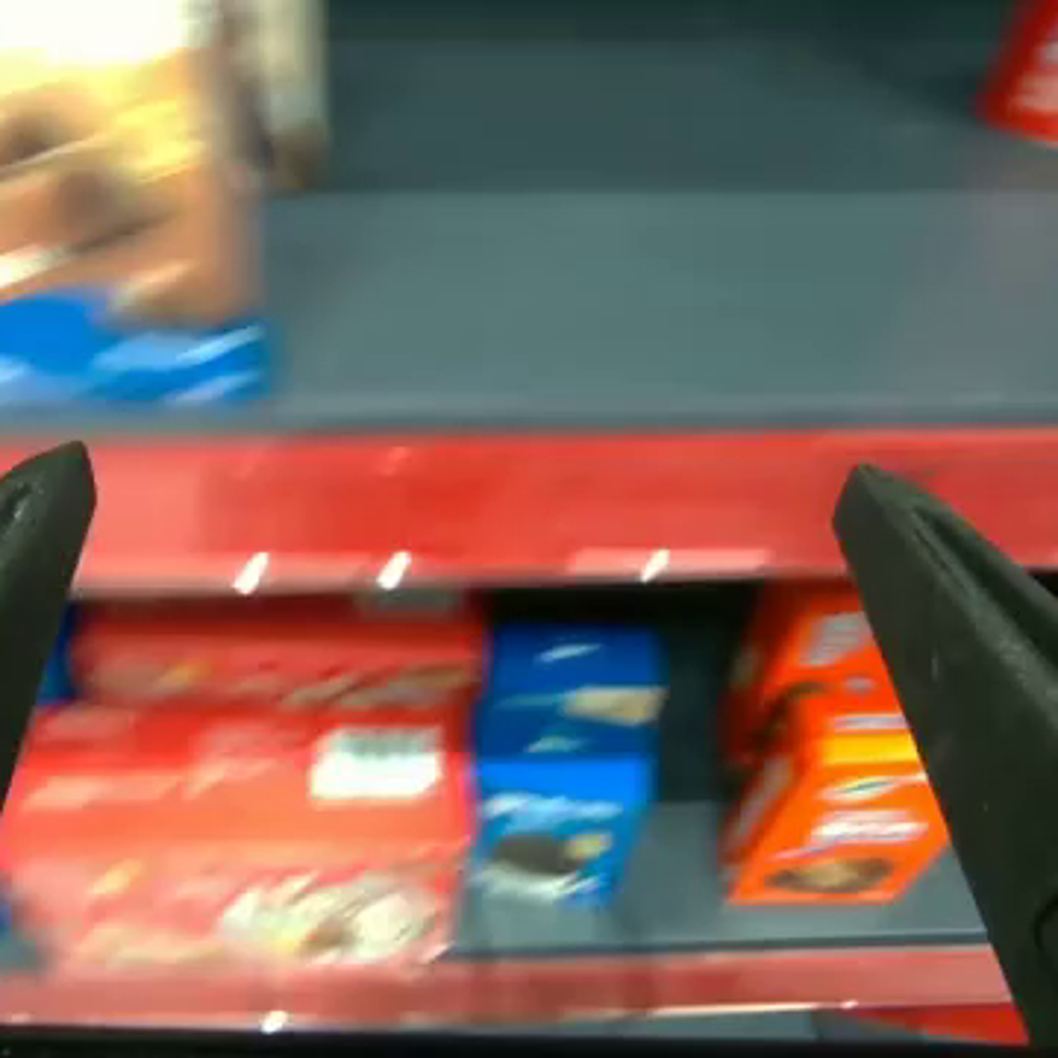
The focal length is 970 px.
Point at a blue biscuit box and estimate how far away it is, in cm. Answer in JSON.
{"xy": [574, 677], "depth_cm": 52.8}
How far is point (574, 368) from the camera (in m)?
0.274
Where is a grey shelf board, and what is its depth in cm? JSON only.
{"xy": [677, 218], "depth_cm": 33.6}
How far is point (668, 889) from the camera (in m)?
0.580
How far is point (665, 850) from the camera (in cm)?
59.6
